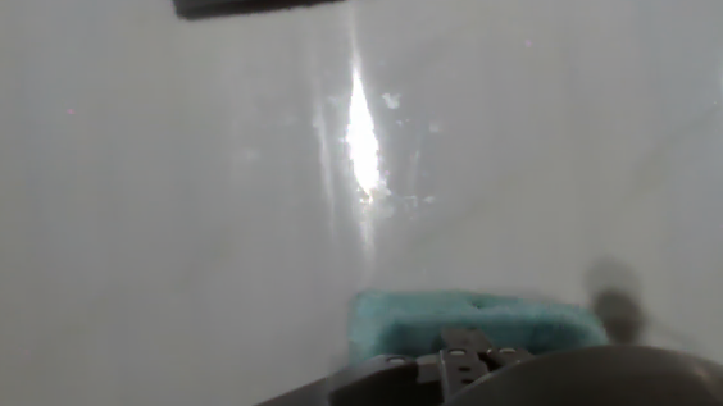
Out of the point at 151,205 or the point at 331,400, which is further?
the point at 151,205

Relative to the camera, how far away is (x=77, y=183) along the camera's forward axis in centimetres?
33.7

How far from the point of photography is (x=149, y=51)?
33.9 centimetres

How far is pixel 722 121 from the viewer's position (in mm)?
329

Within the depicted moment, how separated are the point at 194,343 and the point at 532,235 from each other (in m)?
0.203

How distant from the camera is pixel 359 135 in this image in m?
0.335

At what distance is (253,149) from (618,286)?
22.2 cm

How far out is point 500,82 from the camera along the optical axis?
333 millimetres

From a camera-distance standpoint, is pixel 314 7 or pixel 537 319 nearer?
pixel 537 319

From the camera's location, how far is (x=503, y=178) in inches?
13.05

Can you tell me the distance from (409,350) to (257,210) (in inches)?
4.68

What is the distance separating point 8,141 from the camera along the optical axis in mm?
338

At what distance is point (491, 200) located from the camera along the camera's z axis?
1.087 ft

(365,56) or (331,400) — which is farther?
(365,56)

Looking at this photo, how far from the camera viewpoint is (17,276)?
1.100ft

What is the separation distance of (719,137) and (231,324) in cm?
29.7

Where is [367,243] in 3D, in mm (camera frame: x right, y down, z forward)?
(3, 24, 332)

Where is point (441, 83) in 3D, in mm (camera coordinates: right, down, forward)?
(46, -69, 334)

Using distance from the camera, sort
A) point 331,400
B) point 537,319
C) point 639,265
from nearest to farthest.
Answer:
point 331,400, point 537,319, point 639,265

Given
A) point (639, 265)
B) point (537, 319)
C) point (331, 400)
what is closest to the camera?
point (331, 400)

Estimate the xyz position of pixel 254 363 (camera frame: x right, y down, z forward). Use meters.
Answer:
(-0.061, 0.091, 0.330)

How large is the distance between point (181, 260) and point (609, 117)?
25.8cm

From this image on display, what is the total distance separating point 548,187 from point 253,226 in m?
0.170
